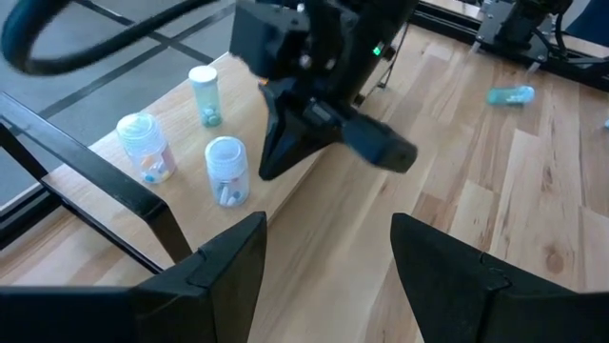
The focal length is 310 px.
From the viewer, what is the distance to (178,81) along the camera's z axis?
177.2cm

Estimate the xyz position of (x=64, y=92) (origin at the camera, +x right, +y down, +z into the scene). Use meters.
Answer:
(-1.289, -0.431, 1.621)

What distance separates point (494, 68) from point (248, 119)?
1.544 feet

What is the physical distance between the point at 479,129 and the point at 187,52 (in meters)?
1.96

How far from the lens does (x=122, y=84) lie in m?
1.71

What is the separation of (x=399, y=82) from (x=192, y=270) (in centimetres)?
49.4

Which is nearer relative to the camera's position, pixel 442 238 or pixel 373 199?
pixel 442 238

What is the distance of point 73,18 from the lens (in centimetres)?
210.3

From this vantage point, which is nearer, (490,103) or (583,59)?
(490,103)

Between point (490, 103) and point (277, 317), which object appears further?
point (490, 103)

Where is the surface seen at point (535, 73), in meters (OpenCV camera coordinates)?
(0.413, -0.181, 0.551)

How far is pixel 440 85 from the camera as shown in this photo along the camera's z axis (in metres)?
0.50

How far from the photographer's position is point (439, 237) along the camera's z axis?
3.33 inches

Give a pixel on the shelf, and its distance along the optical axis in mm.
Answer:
[265, 197], 281 mm

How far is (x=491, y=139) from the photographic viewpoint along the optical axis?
433 mm

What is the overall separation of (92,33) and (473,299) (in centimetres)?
260.1

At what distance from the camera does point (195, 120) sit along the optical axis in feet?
1.11

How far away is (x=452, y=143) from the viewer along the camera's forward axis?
0.42 m
